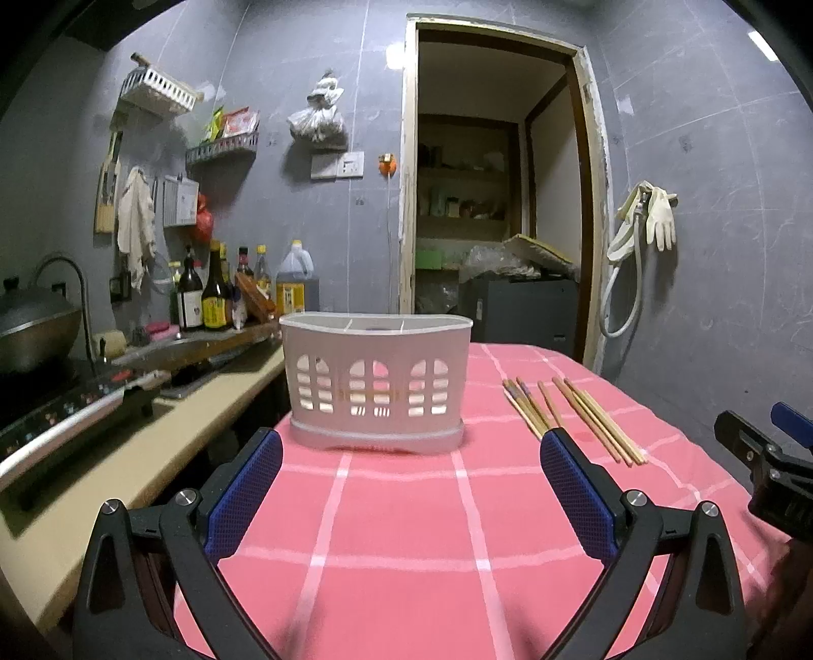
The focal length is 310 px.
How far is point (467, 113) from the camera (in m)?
1.838
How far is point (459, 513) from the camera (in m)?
0.211
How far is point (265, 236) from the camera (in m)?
0.911
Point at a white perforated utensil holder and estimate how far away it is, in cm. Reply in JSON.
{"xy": [371, 381], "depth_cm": 27.6}
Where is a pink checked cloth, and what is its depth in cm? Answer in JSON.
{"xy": [365, 555], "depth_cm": 16.8}
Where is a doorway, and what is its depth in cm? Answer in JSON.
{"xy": [489, 159], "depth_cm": 198.9}
